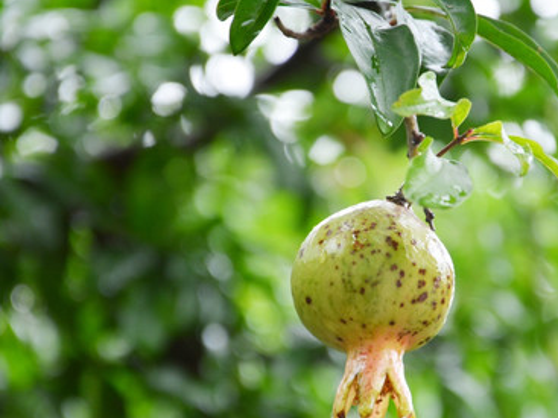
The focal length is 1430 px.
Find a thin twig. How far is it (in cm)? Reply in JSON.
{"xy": [315, 28], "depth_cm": 52.8}
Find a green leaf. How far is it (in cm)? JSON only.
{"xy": [380, 58], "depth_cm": 49.4}
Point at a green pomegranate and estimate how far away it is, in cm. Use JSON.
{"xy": [373, 304], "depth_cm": 49.9}
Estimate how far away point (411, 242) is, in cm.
50.3
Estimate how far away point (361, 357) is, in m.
0.512
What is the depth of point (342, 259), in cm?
49.6
